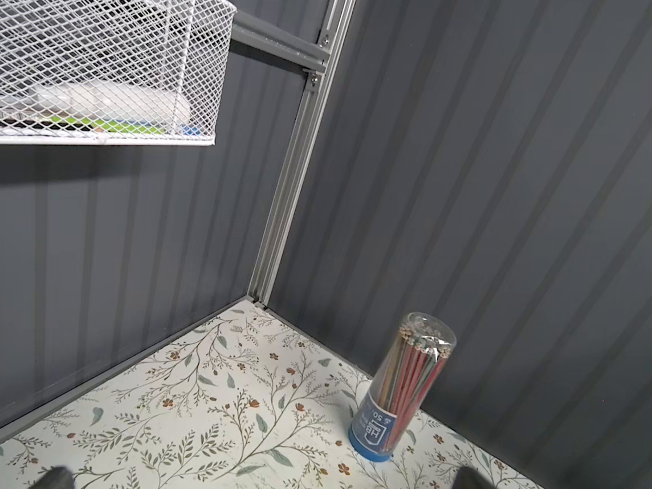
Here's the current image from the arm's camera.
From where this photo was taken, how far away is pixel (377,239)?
28.8 inches from the camera.
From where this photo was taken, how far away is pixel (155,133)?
11.3 inches from the camera.
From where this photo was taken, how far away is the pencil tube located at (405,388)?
20.0 inches from the camera.
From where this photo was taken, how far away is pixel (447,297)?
27.6 inches from the camera.
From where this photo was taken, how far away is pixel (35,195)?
13.1 inches from the camera.
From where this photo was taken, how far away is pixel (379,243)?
28.8 inches from the camera.
